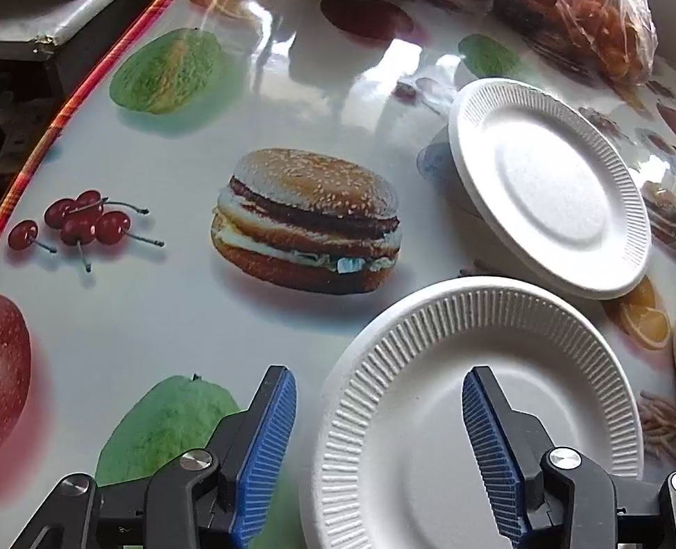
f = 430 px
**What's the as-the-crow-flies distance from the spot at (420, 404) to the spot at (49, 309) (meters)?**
Around 0.170 m, point to point.

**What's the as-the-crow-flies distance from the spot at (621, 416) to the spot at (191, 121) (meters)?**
Around 0.285 m, point to point.

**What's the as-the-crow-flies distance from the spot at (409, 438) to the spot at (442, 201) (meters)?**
Around 0.134 m, point to point.

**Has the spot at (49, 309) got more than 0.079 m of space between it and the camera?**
Yes

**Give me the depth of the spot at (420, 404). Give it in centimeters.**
The spot at (420, 404) sits about 17.1 cm away.

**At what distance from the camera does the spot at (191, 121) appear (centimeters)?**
The camera is 22.3 cm from the spot at (191, 121).

